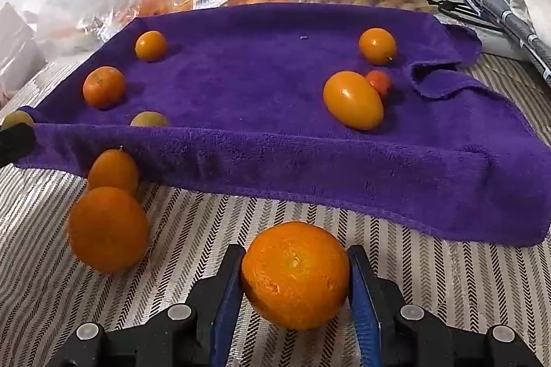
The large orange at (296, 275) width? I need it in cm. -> 3.7 cm
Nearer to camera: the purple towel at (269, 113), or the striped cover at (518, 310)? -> the striped cover
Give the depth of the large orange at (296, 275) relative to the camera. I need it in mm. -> 95 mm
